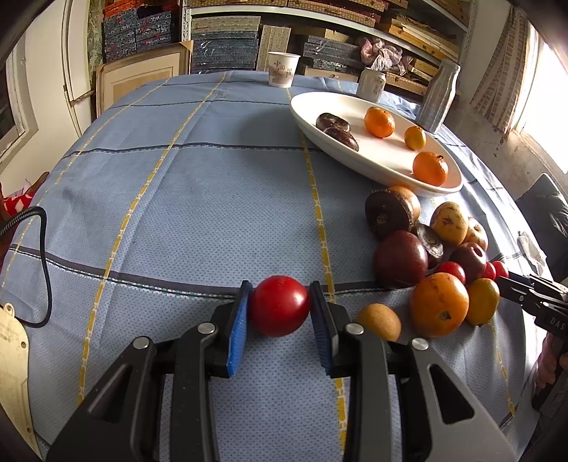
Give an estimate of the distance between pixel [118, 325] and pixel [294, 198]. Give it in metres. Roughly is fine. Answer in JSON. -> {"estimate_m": 0.16}
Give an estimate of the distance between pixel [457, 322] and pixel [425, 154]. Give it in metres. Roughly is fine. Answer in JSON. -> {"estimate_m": 0.19}
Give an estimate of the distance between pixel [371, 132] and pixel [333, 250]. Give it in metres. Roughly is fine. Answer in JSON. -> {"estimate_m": 0.22}
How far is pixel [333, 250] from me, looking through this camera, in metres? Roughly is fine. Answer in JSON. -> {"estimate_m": 0.15}
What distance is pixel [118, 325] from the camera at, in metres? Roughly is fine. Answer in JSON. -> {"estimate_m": 0.10}
